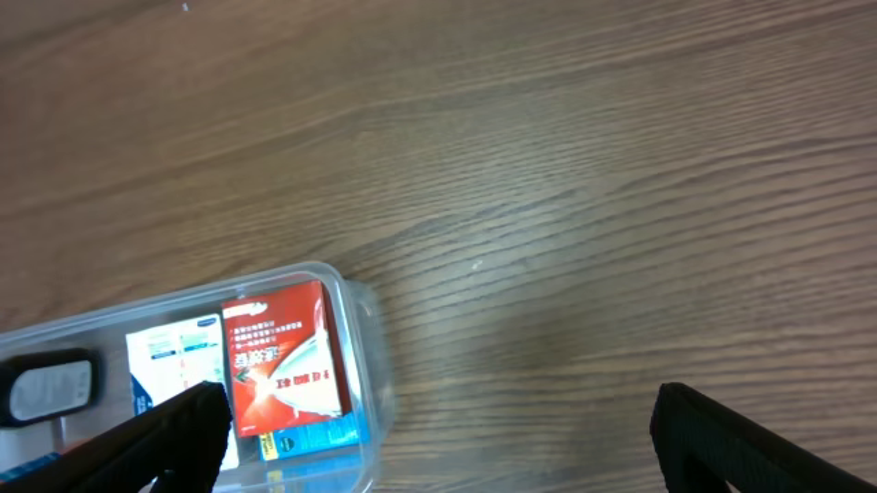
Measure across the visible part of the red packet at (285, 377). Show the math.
Real span ≈ 8.4 cm
Edge pixels: (269, 295), (295, 425)
Span in the image = √((295 - 269)² + (425 - 295)²) = 133 px
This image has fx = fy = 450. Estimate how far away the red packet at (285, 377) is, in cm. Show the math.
Depth = focal length · real span / span in the image = 450 · 8.4 / 133 = 28.4 cm
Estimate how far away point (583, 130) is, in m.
0.329
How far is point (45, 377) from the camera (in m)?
0.330
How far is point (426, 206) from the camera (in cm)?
34.5
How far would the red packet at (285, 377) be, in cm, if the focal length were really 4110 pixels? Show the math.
Depth = focal length · real span / span in the image = 4110 · 8.4 / 133 = 259.6 cm
